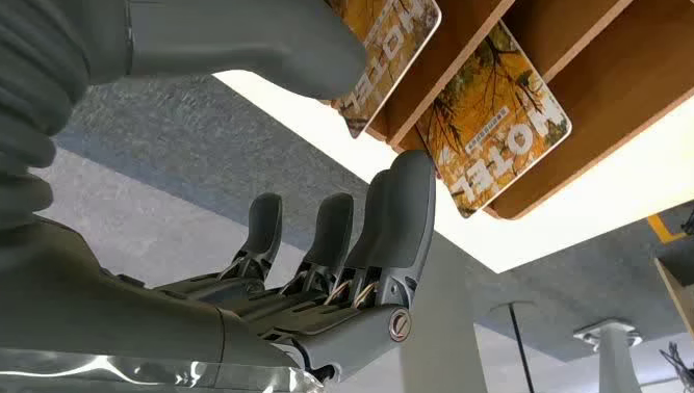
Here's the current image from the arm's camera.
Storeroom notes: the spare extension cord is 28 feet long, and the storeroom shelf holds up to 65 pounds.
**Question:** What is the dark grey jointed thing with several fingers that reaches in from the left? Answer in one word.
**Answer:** Hand

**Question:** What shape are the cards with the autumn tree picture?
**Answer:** Rectangular with rounded corners

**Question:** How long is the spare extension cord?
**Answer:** The spare extension cord is 28 feet long.

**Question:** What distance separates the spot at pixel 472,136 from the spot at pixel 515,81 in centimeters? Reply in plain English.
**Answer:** That's roughly 2.4 cm.

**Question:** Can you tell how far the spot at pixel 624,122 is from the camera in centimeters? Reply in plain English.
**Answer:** Estimated at 13.5 cm.

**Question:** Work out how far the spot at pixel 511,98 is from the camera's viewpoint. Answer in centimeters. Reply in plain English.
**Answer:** Looks like 14.5 cm.

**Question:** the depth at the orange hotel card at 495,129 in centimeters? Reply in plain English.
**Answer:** Looks like 15.1 cm.

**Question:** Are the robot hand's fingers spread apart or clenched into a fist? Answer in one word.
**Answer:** Apart

